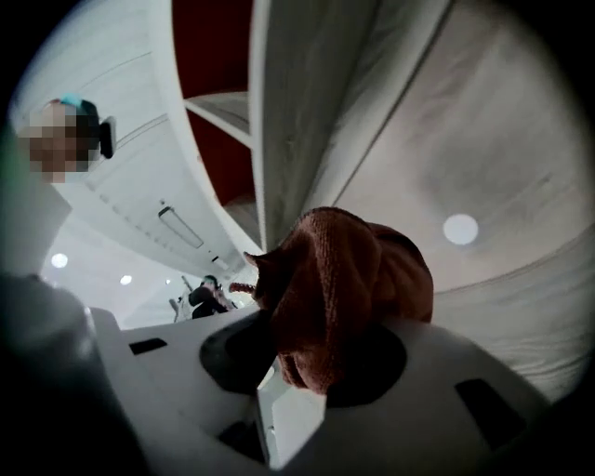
1. how far away is the point at x=307, y=299 from the camera in this shot
(in millimetres)
around 79 mm
2. How far is the point at x=308, y=114 away from the point at x=400, y=138, in millimetres?
around 106 mm
3. In this image, which is closer: the point at x=303, y=307 or the point at x=400, y=138?
the point at x=303, y=307
4. What is the distance between the camera and the point at x=269, y=234, in millimetres?
around 292 mm
5. please estimate depth for the point at x=393, y=117
(in millimetres)
around 109 mm
